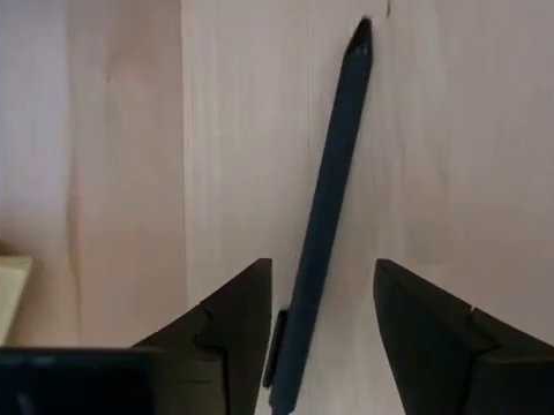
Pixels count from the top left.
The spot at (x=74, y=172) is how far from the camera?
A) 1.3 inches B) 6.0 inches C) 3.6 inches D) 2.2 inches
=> B)
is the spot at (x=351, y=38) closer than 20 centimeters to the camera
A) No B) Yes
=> B)
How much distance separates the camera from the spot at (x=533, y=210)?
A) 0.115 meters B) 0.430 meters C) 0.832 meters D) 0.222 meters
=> A)
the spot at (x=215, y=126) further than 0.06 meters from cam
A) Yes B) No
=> A)
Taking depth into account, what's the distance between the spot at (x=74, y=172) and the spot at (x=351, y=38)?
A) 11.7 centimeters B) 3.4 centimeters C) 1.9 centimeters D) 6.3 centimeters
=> A)
